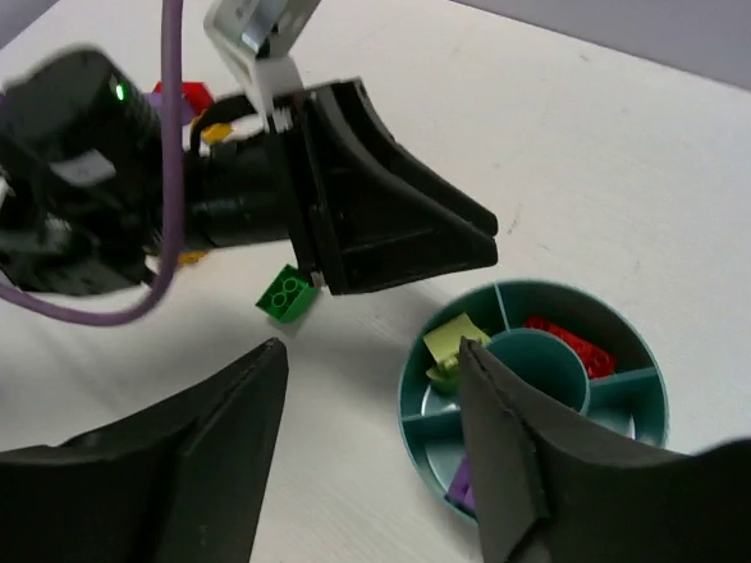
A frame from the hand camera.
* **gripper tip distance to the teal bowl seen at (627,402) (cm):** 23
